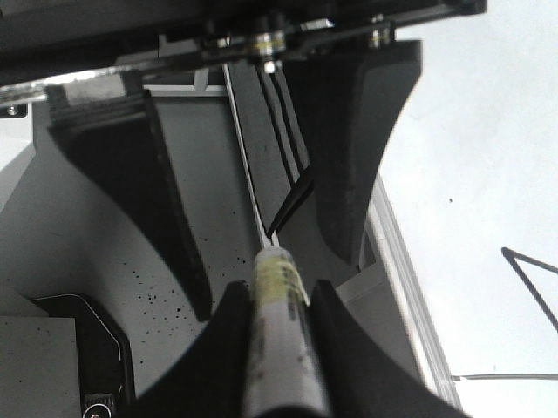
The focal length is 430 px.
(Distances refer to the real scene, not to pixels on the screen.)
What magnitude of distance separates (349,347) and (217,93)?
1.287 metres

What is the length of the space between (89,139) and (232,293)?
1.89 inches

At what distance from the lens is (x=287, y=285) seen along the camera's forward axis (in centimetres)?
11.3

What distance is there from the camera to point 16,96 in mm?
90

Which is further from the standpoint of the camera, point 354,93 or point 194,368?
point 354,93

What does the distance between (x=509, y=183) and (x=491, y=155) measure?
2.3 cm

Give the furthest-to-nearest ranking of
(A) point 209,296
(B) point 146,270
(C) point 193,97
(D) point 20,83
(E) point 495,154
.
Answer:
(C) point 193,97, (B) point 146,270, (E) point 495,154, (A) point 209,296, (D) point 20,83

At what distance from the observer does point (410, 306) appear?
297 mm

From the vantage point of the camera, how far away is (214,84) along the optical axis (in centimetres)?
127.8

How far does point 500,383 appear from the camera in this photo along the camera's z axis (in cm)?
26.7

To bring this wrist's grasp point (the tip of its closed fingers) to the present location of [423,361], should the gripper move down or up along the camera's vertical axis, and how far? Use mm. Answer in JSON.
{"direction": "down", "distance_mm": 76}

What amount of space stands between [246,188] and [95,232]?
42.8cm

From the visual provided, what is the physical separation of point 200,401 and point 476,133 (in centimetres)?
29.7

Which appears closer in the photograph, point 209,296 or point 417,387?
point 417,387

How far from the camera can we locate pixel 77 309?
0.891m

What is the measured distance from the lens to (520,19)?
12.31 inches

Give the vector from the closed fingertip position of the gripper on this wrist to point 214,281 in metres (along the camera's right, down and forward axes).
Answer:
(-0.182, 0.185, 1.013)

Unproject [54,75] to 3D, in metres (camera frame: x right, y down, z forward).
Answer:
(-0.050, -0.027, 0.094)

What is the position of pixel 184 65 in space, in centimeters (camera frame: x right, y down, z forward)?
(-2.2, -3.0, 9.6)

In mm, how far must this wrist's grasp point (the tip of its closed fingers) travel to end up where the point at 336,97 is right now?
62

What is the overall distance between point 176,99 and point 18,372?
0.889 m

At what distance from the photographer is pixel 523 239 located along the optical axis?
0.280m

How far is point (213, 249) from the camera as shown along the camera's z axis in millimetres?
1169

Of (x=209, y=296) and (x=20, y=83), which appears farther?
(x=209, y=296)

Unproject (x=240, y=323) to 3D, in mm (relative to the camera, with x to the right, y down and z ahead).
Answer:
(-9, 26, 91)

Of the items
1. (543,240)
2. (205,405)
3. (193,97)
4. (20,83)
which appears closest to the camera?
(205,405)

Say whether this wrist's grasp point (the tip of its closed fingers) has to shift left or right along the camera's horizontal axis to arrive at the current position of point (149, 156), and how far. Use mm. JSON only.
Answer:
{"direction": "left", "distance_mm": 30}
